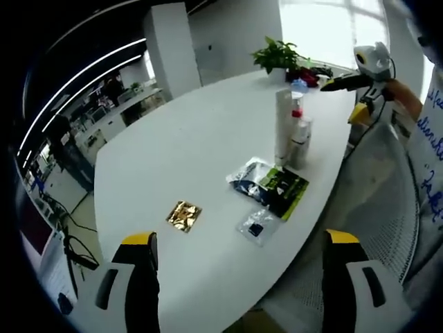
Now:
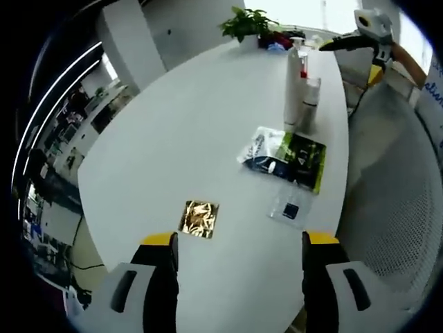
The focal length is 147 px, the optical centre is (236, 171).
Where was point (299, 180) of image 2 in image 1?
[273, 206]
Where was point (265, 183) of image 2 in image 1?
[243, 203]
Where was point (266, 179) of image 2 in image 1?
[245, 199]
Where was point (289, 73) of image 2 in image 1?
[279, 113]
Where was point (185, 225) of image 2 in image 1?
[172, 218]
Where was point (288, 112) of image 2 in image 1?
[278, 146]
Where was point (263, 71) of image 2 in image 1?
hidden
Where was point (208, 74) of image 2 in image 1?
[232, 100]
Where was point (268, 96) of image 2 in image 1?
[274, 130]
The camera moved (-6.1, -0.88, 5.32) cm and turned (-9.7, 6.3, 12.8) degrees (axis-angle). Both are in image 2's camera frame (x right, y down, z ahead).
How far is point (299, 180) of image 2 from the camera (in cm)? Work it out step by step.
In image 1: (273, 206)
Lens distortion: too large to triangulate
Depth: about 23.8 cm
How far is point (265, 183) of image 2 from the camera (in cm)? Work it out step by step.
In image 1: (243, 203)
Lens distortion: small
With the camera's turn undone = (243, 203) rotated by (9.7, -6.3, -12.8) degrees = (231, 177)
Disparity in x = 231 - 265 = -34 px
Pixels from centre = 231 - 236 = -5 px
Depth = (focal length * move right - pixels from centre * move ahead) / disparity = (147 * (-6.1) - (-5) * 5.32) / (-34) = (-896.7 - (-26.6)) / (-34) = -870.1 / (-34) = 25.6 cm
